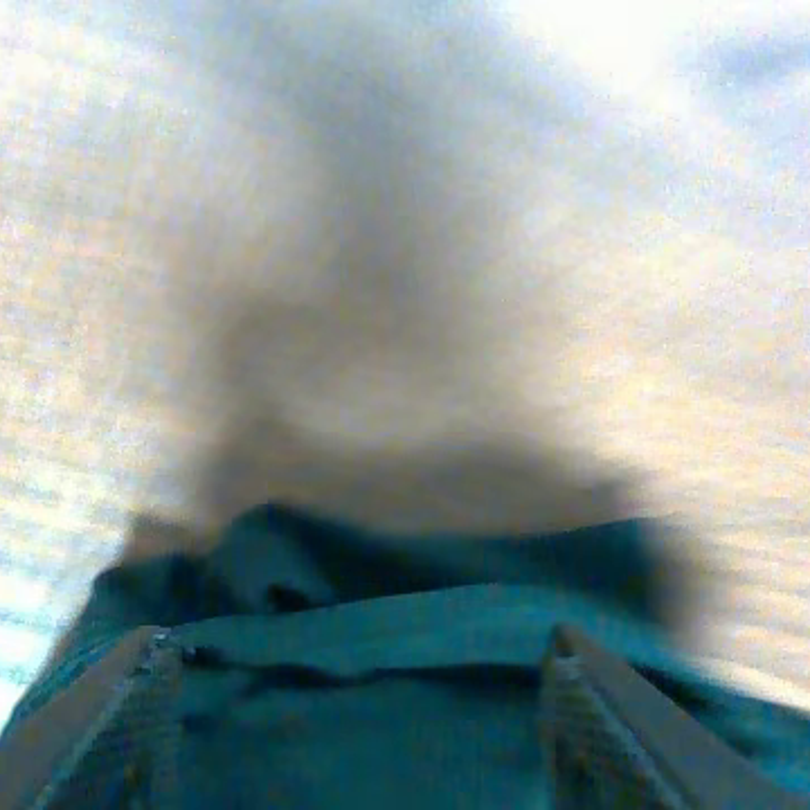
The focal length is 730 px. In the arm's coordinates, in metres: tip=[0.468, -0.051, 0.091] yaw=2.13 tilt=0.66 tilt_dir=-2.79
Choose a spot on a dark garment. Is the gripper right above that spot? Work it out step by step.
Dark garment: at (363, 637)
Where the gripper would land: (281, 604)
Error right in the picture ≈ 0.022 m
Error up in the picture ≈ -0.008 m
Picture right, in the arm's axes = (cos(yaw), sin(yaw)) = (cos(2.13), sin(2.13)) = (-0.531, 0.848)
Picture up, in the arm's axes = (-sin(yaw), cos(yaw)) = (-0.848, -0.531)
Move = error right × picture right + error up × picture up = 0.022 × (-0.531, 0.848) + (-0.008) × (-0.848, -0.531) = (-0.005, 0.023) m
New position = tip + move = (0.468, -0.051) + (-0.005, 0.023) = (0.463, -0.028) m
Distance to move = √((-0.005)² + 0.023²) = 0.024 m
Lined up (within 0.02 m)? 0.024 ≥ 0.02, so no
